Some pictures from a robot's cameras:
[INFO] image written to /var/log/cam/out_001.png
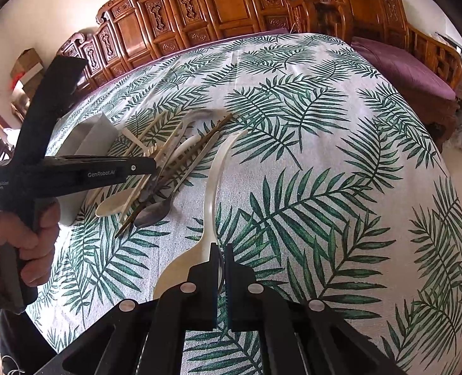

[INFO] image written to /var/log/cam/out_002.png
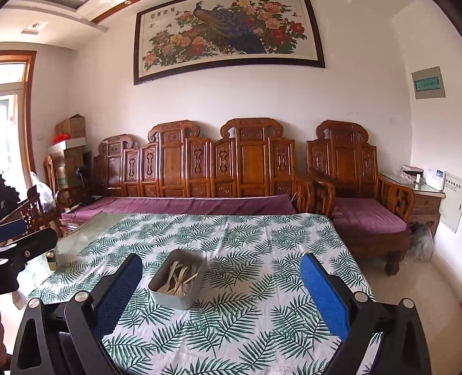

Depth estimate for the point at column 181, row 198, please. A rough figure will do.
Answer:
1599 millimetres
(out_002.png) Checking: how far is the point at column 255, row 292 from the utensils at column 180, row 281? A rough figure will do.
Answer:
215 millimetres
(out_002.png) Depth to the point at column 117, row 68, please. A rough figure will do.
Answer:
1593 millimetres
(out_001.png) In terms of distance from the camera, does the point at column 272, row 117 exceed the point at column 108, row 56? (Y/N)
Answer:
N
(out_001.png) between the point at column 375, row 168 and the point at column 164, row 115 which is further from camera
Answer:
the point at column 164, row 115
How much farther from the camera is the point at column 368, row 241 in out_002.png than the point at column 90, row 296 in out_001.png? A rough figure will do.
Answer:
779 millimetres
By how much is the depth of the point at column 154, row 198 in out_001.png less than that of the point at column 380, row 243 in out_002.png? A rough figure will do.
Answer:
716 millimetres
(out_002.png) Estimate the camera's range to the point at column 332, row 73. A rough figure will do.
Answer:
1349 millimetres
